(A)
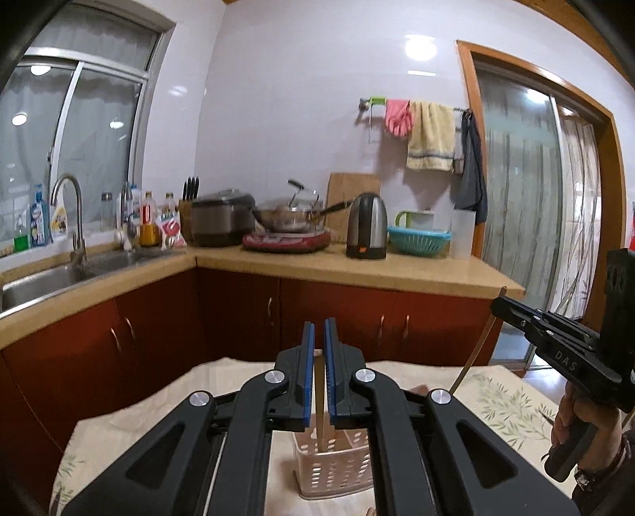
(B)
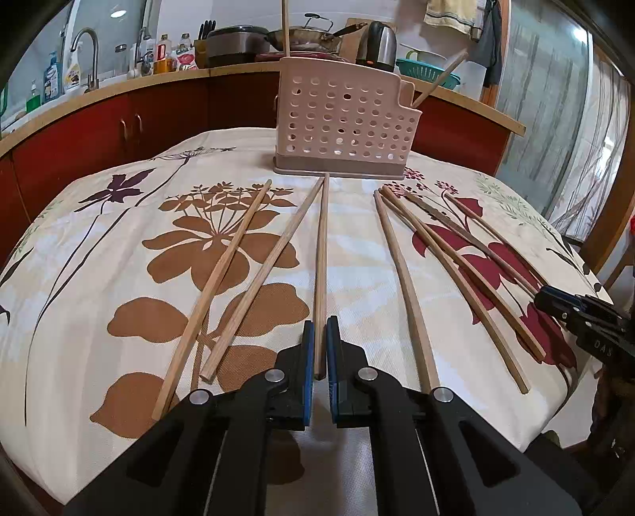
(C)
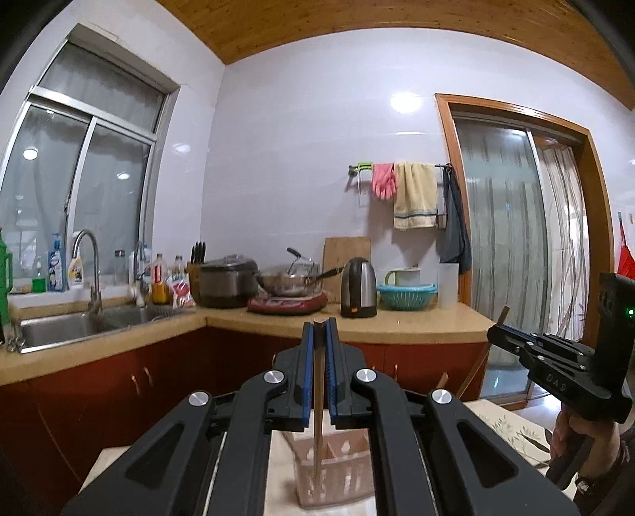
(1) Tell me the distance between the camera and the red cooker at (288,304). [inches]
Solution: The range from the camera to the red cooker at (288,304) is 38.2 inches.
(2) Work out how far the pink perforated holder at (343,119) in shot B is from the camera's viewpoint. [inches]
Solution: The distance between the lens and the pink perforated holder at (343,119) in shot B is 9.7 inches.
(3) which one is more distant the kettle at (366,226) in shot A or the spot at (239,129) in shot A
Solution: Out of the kettle at (366,226) in shot A and the spot at (239,129) in shot A, the one further from the camera is the spot at (239,129) in shot A.
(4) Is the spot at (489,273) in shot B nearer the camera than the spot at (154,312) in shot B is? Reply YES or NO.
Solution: NO
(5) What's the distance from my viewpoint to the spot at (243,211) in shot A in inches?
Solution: The estimated depth of the spot at (243,211) in shot A from the camera is 39.3 inches.
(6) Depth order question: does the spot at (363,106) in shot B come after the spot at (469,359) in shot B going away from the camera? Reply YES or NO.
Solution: YES
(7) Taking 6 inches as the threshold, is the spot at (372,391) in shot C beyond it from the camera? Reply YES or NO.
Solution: NO
